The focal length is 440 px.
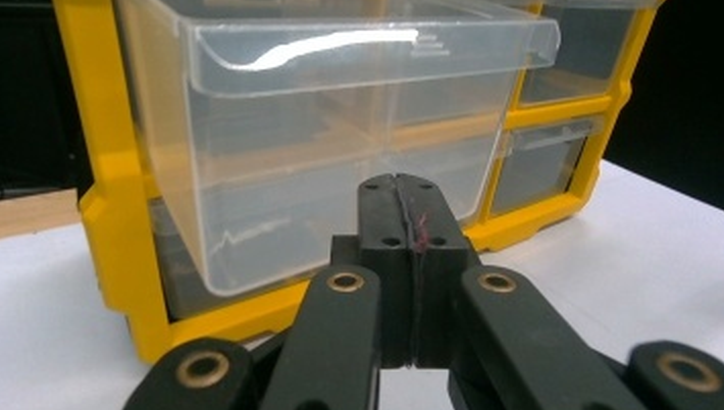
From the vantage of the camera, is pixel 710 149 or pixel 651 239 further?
pixel 710 149

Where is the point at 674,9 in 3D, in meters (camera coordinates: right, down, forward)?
(0.782, -0.492, 1.107)

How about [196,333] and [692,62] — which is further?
[692,62]

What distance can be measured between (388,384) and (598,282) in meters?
0.20

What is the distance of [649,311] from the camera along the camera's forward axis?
32.7cm

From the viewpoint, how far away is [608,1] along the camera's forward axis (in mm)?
291

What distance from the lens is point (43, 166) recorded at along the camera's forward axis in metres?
1.45

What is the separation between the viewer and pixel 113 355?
0.823 ft

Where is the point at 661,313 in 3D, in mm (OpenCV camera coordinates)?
(218, 78, 327)

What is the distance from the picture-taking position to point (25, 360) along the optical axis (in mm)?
243

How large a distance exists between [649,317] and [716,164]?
110.2cm

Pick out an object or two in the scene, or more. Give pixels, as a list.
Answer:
- clear drawer [327, 141]

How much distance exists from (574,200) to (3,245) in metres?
0.47

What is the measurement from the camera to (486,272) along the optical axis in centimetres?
7.8

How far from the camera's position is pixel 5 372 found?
0.23 meters

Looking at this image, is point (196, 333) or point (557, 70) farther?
point (557, 70)

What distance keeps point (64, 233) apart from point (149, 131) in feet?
0.78

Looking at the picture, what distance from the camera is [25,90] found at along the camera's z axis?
4.286ft
